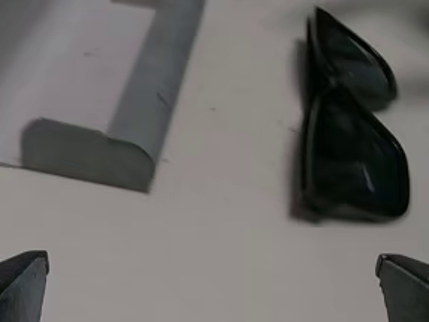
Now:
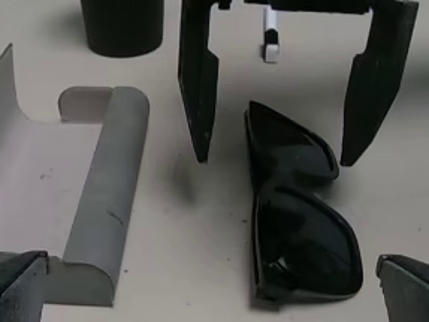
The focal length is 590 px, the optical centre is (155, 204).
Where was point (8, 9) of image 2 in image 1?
out of view
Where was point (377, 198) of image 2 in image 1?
out of view
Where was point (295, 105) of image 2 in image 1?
[358, 21]
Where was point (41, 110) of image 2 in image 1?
out of view
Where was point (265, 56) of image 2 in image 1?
out of view
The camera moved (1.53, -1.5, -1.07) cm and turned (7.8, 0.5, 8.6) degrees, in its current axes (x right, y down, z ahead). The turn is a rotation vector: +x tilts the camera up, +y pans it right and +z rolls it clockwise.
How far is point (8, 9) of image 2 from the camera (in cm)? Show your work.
In image 1: out of view, so can't triangulate
Estimated depth ~ 53.0 cm
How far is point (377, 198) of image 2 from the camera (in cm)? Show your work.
In image 1: out of view, so can't triangulate
Estimated depth ~ 30.1 cm
